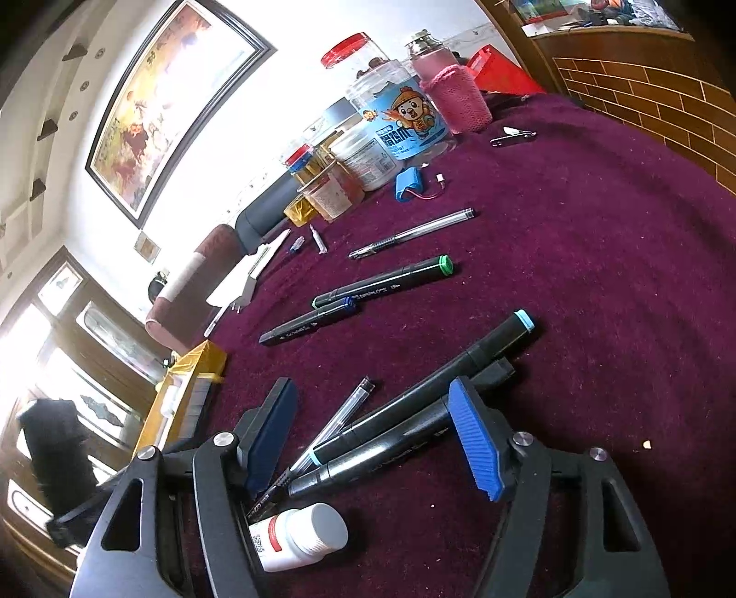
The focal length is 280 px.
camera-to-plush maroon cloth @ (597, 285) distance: 117 millimetres
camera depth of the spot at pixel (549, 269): 146 millimetres
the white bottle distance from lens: 101 millimetres
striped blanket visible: no
